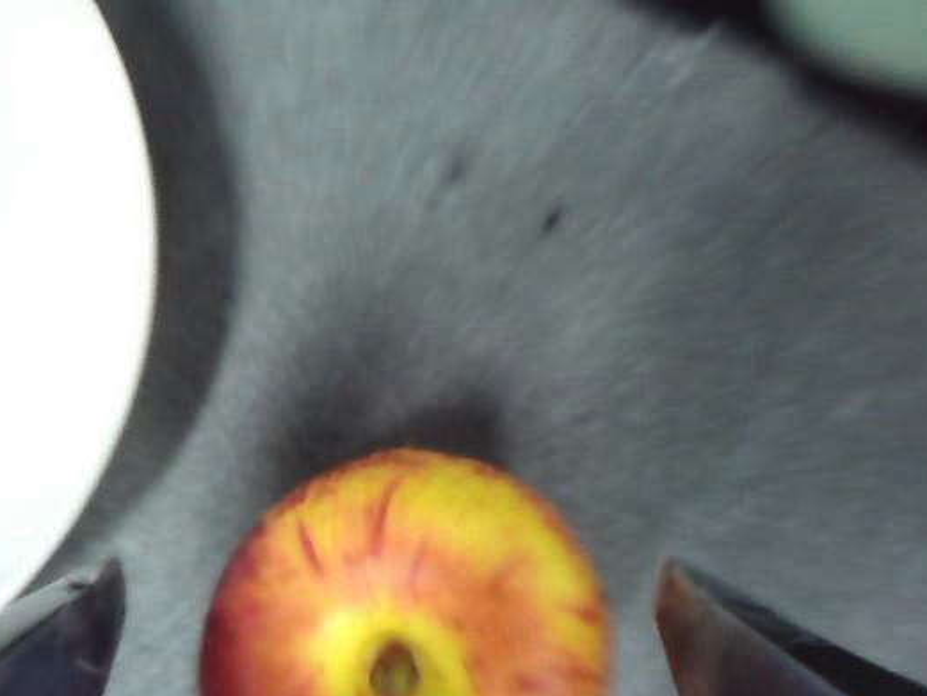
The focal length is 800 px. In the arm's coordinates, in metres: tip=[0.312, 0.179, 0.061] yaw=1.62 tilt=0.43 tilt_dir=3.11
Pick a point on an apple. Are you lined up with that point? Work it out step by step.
Apple: at (408, 650)
Going straight down, the gripper lands at: (394, 579)
Error right in the picture ≈ 0.002 m
Error up in the picture ≈ -0.008 m
Picture right, in the arm's axes = (cos(yaw), sin(yaw)) = (cos(1.62), sin(1.62)) = (-0.049, 0.999)
Picture up, in the arm's axes = (-sin(yaw), cos(yaw)) = (-0.999, -0.049)
Move = error right · picture right + error up · picture up = 0.002 · (-0.049, 0.999) + (-0.008) · (-0.999, -0.049) = (0.008, 0.002) m
Goal = tip + move = (0.312, 0.179) + (0.008, 0.002) = (0.320, 0.181) m
Distance to move = √(0.008² + 0.002²) = 0.008 m
Lined up (within 0.02 m)? 0.008 < 0.02, so yes
